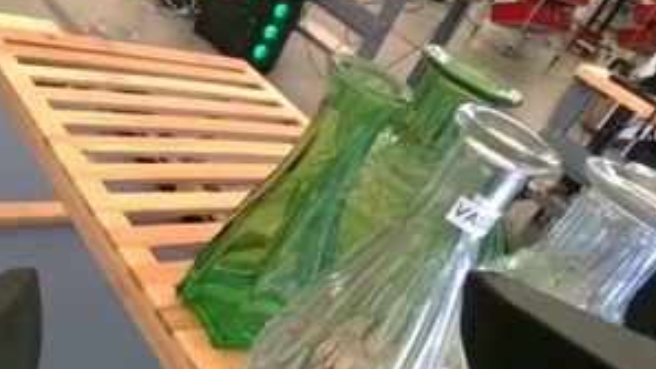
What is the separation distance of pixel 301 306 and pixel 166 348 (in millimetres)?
76

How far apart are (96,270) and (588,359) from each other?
533 mm

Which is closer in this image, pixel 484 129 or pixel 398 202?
pixel 484 129

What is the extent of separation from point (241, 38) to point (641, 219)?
336.0cm

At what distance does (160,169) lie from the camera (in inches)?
16.08

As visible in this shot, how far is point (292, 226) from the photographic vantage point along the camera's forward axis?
0.307 m

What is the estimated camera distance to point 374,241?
10.12 inches

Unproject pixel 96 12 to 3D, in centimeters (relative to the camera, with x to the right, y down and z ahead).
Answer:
(-107.7, -80.4, 322.4)

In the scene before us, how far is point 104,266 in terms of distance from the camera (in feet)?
1.110

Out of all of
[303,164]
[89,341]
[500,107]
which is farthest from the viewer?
[89,341]

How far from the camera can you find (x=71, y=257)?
56.8cm

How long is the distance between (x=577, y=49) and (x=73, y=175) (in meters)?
4.913

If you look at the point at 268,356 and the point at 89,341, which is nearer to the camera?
the point at 268,356

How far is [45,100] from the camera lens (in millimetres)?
410

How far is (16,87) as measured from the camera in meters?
0.407

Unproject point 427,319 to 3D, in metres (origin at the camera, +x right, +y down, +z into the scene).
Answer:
(0.031, 0.045, 0.249)

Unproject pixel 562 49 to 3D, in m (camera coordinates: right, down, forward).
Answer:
(1.447, -0.857, 4.930)

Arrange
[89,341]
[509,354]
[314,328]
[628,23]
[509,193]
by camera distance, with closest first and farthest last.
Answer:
[509,354] → [509,193] → [314,328] → [89,341] → [628,23]

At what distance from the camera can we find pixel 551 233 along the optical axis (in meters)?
0.317

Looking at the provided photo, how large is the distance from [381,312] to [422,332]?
0.015 meters

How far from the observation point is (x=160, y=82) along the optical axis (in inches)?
19.85

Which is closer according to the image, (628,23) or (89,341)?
(89,341)
